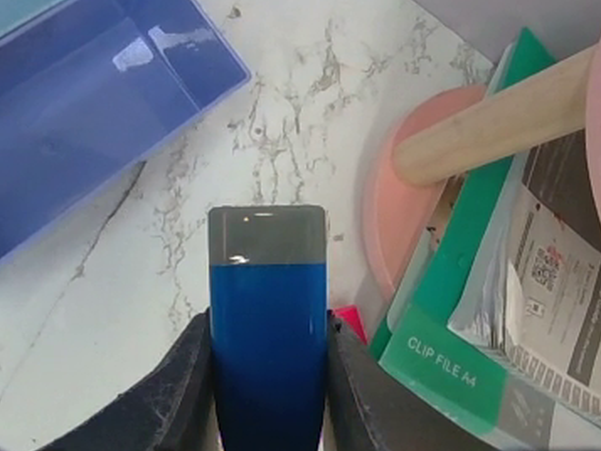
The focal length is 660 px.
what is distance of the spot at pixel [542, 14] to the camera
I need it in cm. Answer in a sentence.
The spot at pixel [542, 14] sits about 41.6 centimeters away.
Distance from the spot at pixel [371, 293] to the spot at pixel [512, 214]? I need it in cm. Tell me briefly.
About 9.5 centimeters.
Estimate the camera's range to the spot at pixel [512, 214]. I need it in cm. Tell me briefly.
Close to 38.5 centimeters.
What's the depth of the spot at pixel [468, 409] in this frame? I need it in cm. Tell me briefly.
Roughly 36.9 centimeters.
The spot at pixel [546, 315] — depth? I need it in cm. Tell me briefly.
Approximately 39.1 centimeters.
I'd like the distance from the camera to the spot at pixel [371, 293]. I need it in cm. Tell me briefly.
Depth: 40.5 centimeters.
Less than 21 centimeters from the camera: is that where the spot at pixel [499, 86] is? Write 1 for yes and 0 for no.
0
